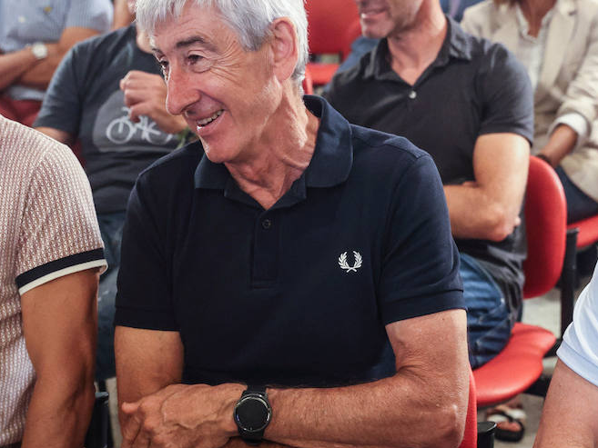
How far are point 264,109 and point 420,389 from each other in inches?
20.3

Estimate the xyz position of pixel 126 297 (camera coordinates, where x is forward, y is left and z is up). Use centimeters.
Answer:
(156, 28, -12)

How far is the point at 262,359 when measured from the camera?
152 centimetres

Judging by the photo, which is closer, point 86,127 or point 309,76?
point 86,127

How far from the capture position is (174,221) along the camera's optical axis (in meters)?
1.57

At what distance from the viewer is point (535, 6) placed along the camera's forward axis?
3468 millimetres

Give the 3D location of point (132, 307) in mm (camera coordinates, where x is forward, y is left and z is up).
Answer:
(1554, 272, -137)

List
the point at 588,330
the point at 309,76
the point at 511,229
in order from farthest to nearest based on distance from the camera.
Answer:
the point at 309,76 > the point at 511,229 > the point at 588,330

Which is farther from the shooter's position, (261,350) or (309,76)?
(309,76)

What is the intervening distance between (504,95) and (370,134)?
0.95 meters

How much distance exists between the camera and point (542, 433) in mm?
1385

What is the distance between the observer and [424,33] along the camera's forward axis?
264 centimetres

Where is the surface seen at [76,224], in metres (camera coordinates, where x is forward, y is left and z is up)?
(1.57, 0.37, 0.00)

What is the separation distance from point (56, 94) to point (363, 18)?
92 cm

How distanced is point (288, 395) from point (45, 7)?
275cm

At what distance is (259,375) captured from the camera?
1.55m

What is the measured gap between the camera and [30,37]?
377 cm

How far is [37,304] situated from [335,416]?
1.71 ft

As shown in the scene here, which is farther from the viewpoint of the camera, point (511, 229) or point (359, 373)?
point (511, 229)

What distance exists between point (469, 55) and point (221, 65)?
118cm

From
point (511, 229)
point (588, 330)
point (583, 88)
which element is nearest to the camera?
point (588, 330)

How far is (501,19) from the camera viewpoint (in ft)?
11.6

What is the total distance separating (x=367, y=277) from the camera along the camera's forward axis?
58.9 inches
